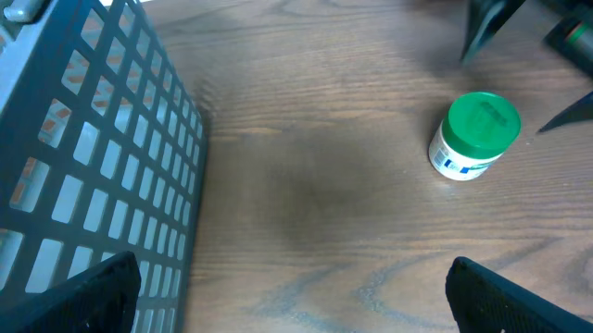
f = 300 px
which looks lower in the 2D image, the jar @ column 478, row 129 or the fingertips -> the fingertips
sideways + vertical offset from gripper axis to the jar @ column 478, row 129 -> right by 0.173 meters, down by 0.022 meters
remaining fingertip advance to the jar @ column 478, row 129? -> 0.204 meters
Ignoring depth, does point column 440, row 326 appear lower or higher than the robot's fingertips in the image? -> lower
